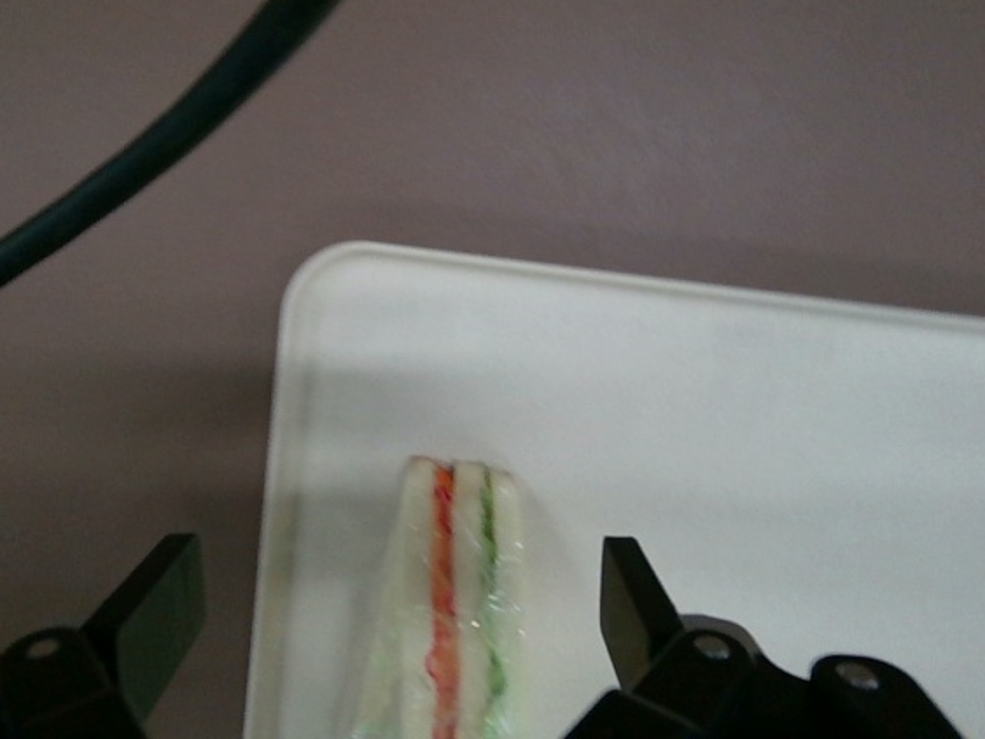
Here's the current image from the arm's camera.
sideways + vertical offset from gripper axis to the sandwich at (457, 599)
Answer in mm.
right: 12 millimeters / down: 59 millimeters
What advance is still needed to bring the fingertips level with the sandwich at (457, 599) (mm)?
74 millimeters
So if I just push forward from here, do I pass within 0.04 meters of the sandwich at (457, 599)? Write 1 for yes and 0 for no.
0
